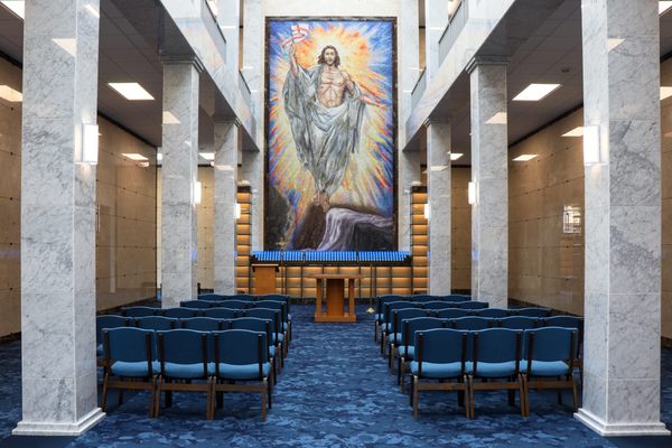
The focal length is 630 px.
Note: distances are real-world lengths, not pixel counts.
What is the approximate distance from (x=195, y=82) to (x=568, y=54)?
283 inches

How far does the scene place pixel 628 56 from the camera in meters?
6.38

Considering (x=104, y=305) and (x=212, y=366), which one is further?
(x=104, y=305)

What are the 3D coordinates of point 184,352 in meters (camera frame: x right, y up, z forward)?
(-1.65, -1.39, 6.84)

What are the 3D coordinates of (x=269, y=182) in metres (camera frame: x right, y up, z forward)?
(-2.33, 1.47, 22.05)

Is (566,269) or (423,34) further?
(423,34)

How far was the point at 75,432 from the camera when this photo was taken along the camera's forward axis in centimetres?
602

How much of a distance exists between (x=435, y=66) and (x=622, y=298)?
11002mm

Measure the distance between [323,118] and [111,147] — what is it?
284 inches

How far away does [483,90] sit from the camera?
11656mm

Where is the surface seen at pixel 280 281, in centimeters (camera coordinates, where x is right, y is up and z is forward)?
(-187, -195, 2128)

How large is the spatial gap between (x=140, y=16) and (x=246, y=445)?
6.93m

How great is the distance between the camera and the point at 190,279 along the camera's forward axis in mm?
11477

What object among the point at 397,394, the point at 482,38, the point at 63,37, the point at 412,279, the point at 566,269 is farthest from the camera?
the point at 412,279

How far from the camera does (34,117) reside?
20.8 feet

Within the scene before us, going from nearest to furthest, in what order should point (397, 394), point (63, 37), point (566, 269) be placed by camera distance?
point (63, 37)
point (397, 394)
point (566, 269)

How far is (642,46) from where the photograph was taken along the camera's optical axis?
638 cm

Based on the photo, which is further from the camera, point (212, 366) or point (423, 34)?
point (423, 34)

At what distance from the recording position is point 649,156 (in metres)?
6.33

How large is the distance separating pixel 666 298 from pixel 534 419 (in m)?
6.47

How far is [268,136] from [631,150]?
55.0 feet

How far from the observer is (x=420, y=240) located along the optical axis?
2153 centimetres

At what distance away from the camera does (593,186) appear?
21.9 ft
